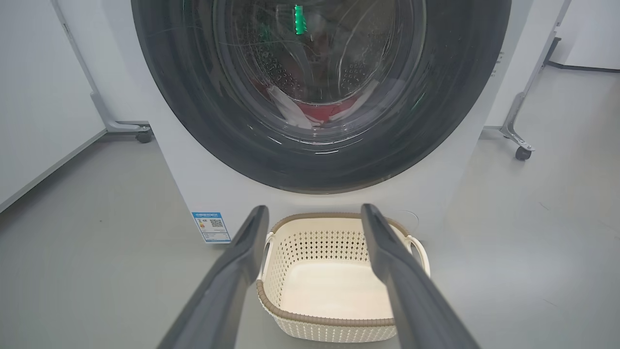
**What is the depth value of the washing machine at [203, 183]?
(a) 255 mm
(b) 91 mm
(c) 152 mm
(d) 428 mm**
(d)

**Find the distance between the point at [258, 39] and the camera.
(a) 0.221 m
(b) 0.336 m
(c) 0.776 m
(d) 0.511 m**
(b)

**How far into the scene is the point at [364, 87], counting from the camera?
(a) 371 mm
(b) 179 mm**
(a)

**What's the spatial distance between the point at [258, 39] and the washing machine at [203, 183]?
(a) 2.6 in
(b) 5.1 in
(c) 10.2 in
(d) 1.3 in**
(c)

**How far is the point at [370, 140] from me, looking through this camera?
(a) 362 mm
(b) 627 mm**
(a)

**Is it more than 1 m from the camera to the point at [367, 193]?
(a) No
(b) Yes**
(a)

